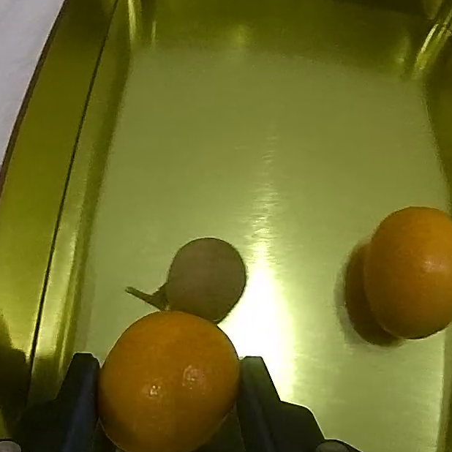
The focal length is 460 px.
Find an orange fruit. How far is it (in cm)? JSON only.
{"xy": [170, 373], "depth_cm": 10.4}
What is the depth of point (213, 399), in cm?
10.5
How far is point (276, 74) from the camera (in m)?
0.168
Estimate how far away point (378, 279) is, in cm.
12.1
